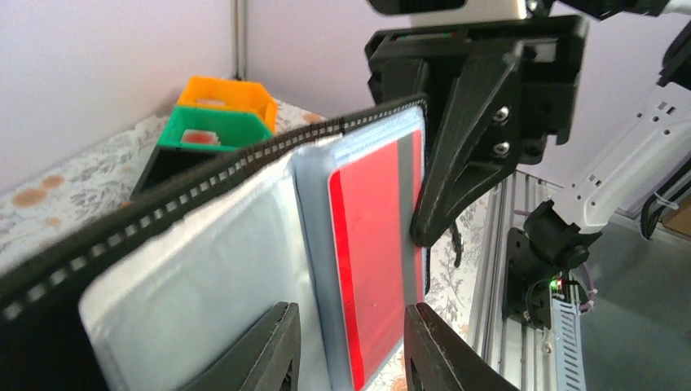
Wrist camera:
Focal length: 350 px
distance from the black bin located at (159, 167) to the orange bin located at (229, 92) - 28 centimetres
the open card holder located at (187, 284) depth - 7 centimetres
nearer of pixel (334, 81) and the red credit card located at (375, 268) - the red credit card located at (375, 268)
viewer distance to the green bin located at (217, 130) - 66 centimetres
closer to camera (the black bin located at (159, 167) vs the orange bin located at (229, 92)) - the black bin
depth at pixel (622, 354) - 52 centimetres
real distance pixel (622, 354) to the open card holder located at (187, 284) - 66 centimetres
